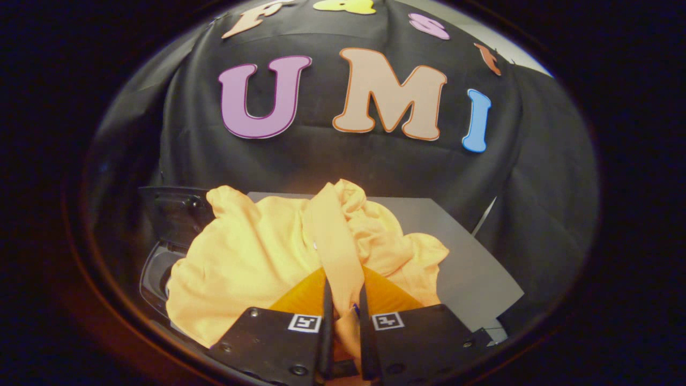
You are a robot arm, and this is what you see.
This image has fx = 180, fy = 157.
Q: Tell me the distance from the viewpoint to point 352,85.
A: roughly 35.8 cm
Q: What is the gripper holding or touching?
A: The gripper has a fold of yellow-orange fabric between its fingers.
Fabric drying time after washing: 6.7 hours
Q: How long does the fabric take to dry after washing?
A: The fabric takes 6.7 hours to dry after washing.
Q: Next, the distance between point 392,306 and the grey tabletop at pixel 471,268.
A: roughly 16.7 cm
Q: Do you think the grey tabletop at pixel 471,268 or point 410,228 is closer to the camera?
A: the grey tabletop at pixel 471,268
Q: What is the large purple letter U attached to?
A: The dark cloth backdrop
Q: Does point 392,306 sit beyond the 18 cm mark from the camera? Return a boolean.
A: false
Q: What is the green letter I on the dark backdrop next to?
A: The letter I is blue, not green, and it is next to the letter M.
